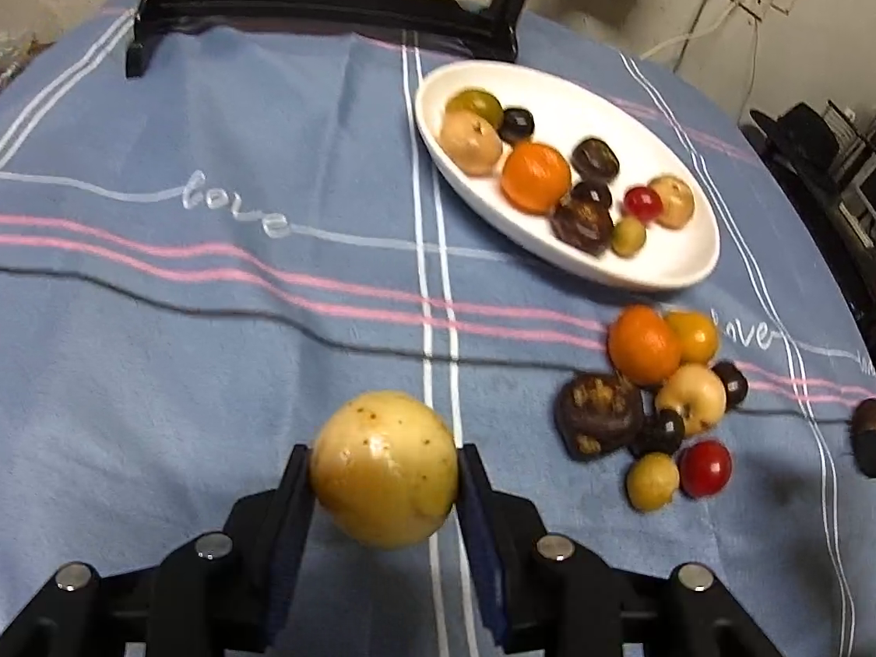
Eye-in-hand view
Given the white plate and the red tomato located at x=704, y=464, return the one closer to the camera.
Answer:
The red tomato.
Could a parallel gripper set to 1.8 cm close around the olive-yellow round fruit located at x=384, y=474? True or false?
Answer:
False.
Which is the more distant of the olive-yellow round fruit located at x=384, y=474 and the blue cloth?
Answer:
The blue cloth.
